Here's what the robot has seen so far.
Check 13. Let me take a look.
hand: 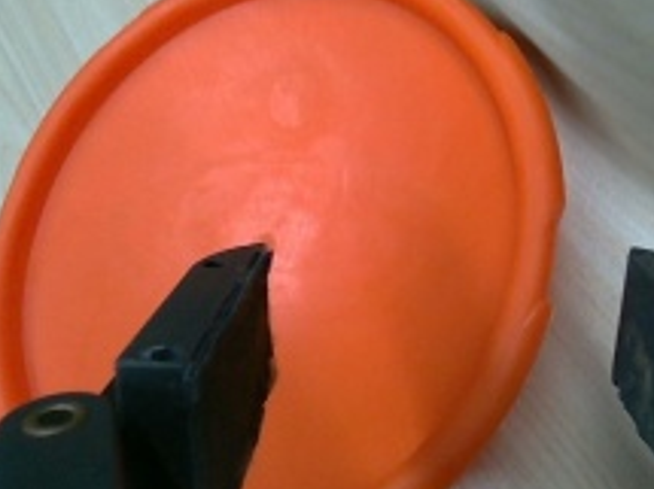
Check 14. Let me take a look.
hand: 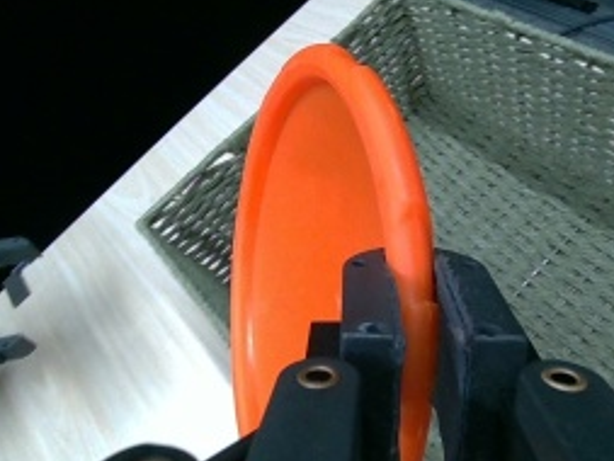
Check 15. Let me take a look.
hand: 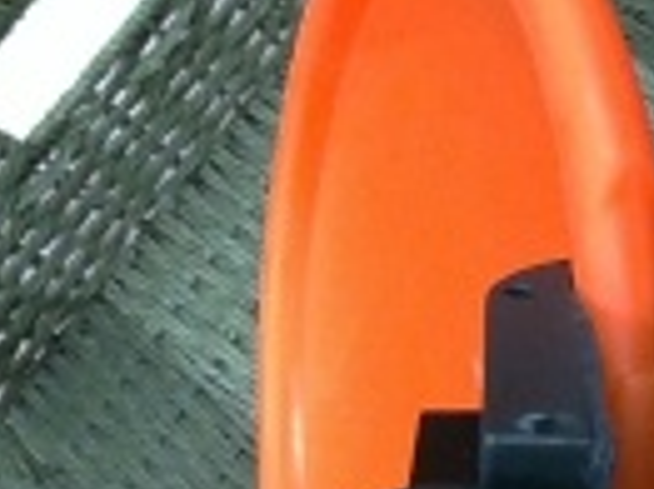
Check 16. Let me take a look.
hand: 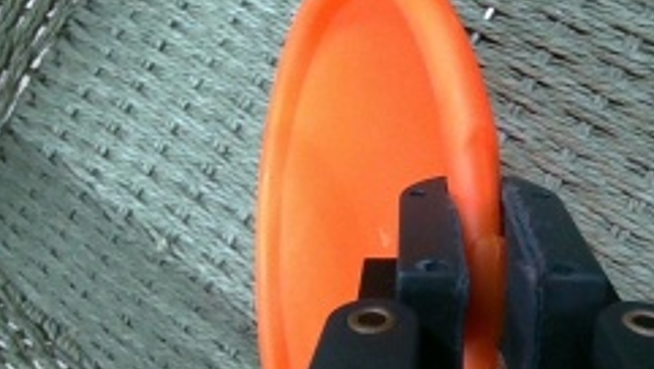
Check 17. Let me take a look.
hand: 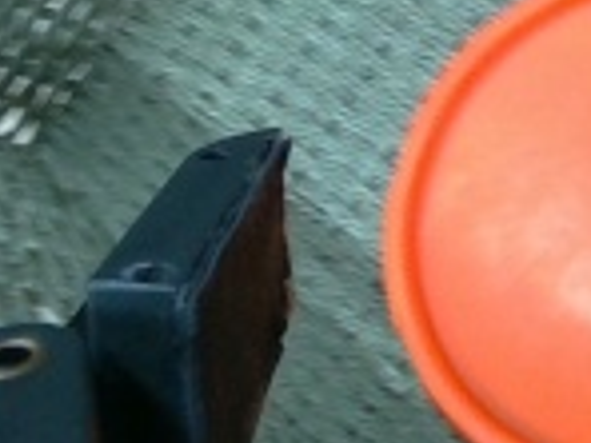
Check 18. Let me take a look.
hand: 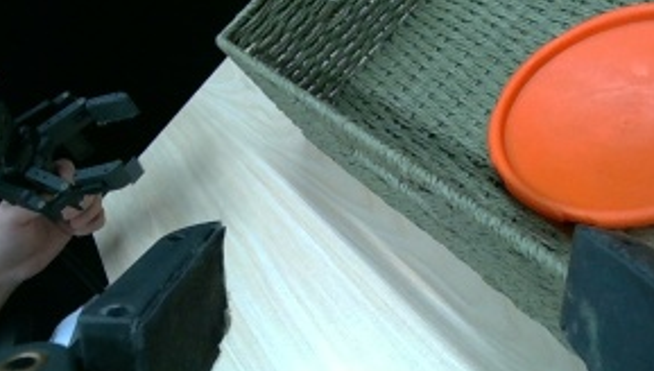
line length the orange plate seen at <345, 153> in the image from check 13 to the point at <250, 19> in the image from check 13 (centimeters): 4.7
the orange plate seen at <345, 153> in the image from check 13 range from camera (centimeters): 15.6
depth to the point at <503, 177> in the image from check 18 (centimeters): 28.3
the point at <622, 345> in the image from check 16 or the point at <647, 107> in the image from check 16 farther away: point at <647, 107> in the image from check 16
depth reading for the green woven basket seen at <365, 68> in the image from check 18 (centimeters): 44.5
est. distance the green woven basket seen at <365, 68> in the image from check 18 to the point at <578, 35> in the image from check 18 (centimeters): 18.5
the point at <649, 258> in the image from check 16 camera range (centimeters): 16.9
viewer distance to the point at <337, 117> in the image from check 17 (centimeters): 29.5
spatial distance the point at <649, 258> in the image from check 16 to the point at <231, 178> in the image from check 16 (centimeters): 15.8
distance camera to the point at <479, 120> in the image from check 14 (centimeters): 43.3
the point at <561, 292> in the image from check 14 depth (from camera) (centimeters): 33.8
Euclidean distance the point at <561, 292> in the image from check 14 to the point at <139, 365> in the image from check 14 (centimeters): 35.2
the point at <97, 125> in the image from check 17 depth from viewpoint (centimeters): 36.0
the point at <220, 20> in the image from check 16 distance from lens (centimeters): 26.1
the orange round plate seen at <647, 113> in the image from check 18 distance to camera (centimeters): 26.2
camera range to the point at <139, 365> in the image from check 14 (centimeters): 47.1
